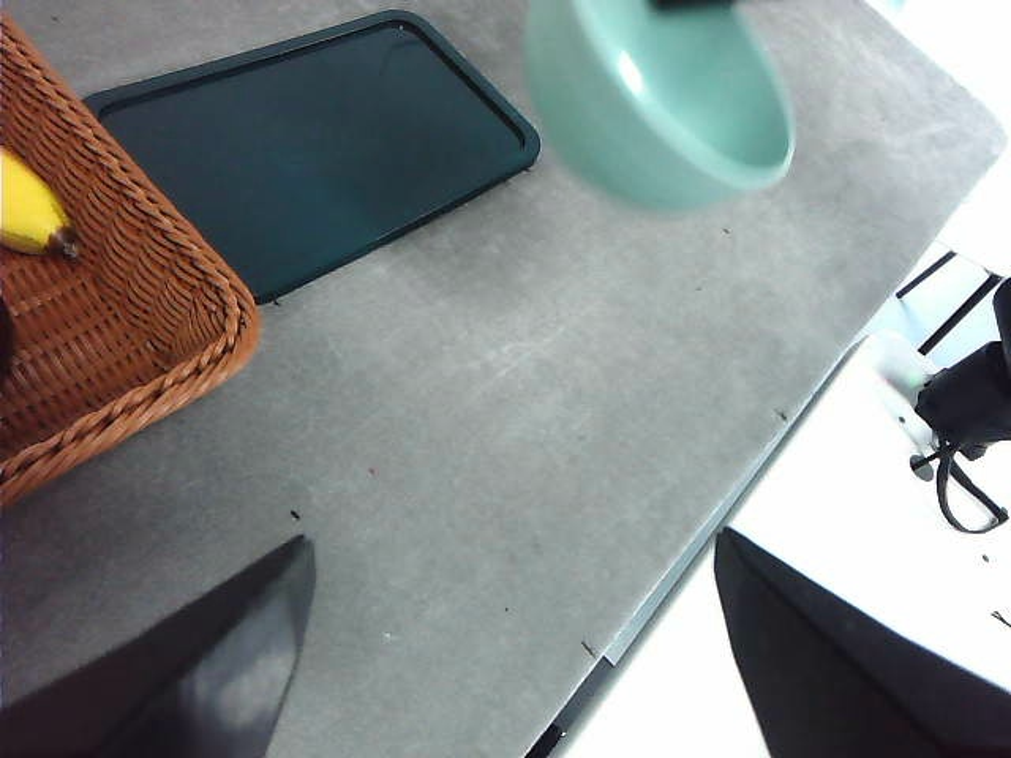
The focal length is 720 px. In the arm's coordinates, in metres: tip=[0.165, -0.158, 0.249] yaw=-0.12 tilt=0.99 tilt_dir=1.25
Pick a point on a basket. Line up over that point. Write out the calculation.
Basket: pixel (128, 330)
Where the gripper would land: (370, 748)
Error right in the image ≈ -0.139 m
Error up in the image ≈ 0.175 m
Image right, in the arm's axes = (cos(yaw), sin(yaw)) = (cos(-0.12), sin(-0.12)) = (0.993, -0.120)
Image up, in the arm's axes = (-sin(yaw), cos(yaw)) = (0.120, 0.993)
Move = error right · image right + error up · image up = -0.139 · (0.993, -0.120) + 0.175 · (0.120, 0.993) = (-0.117, 0.190) m
Target = tip + move = (0.165, -0.158) + (-0.117, 0.190) = (0.048, 0.032) m
Length of the move = √((-0.117)² + 0.190²) = 0.223 m
Lined up before moving (within 0.02 m)? 0.223 ≥ 0.02, so no
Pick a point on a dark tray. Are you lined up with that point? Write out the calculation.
Dark tray: pixel (307, 149)
Where the gripper would land: (370, 748)
Error right in the image ≈ -0.078 m
Error up in the image ≈ 0.333 m
Image right, in the arm's axes = (cos(yaw), sin(yaw)) = (cos(-0.12), sin(-0.12)) = (0.993, -0.120)
Image up, in the arm's axes = (-sin(yaw), cos(yaw)) = (0.120, 0.993)
Move = error right · image right + error up · image up = -0.078 · (0.993, -0.120) + 0.333 · (0.120, 0.993) = (-0.037, 0.340) m
Target = tip + move = (0.165, -0.158) + (-0.037, 0.340) = (0.128, 0.182) m
Length of the move = √((-0.037)² + 0.340²) = 0.342 m
Lined up (within 0.02 m)? 0.342 ≥ 0.02, so no
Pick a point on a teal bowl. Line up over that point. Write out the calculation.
Teal bowl: pixel (668, 67)
Where the gripper would land: (370, 748)
Error right in the image ≈ 0.107 m
Error up in the image ≈ 0.309 m
Image right, in the arm's axes = (cos(yaw), sin(yaw)) = (cos(-0.12), sin(-0.12)) = (0.993, -0.120)
Image up, in the arm's axes = (-sin(yaw), cos(yaw)) = (0.120, 0.993)
Move = error right · image right + error up · image up = 0.107 · (0.993, -0.120) + 0.309 · (0.120, 0.993) = (0.143, 0.294) m
Target = tip + move = (0.165, -0.158) + (0.143, 0.294) = (0.308, 0.136) m
Length of the move = √(0.143² + 0.294²) = 0.327 m
Lined up before moving (within 0.02 m)? 0.327 ≥ 0.02, so no
